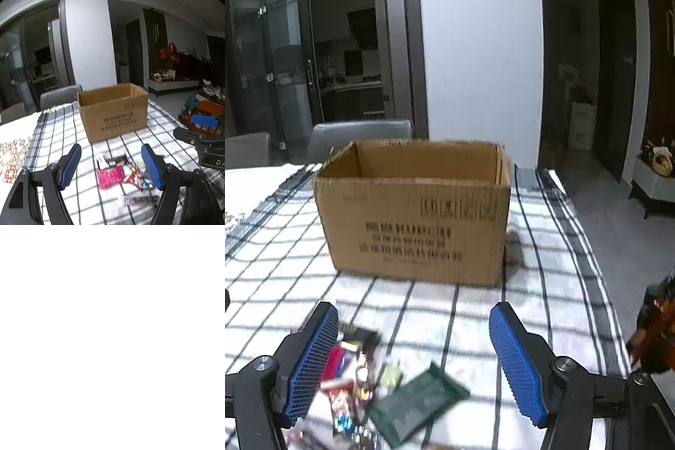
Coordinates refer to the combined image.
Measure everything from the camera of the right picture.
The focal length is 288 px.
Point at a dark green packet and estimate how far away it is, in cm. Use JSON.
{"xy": [416, 404], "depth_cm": 23.0}
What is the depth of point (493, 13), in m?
1.031
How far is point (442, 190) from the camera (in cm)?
29.4
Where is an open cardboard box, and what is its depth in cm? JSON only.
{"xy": [416, 215], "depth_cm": 31.9}
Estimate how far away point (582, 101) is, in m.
2.797
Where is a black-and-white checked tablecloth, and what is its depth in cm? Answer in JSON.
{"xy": [545, 280], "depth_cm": 36.2}
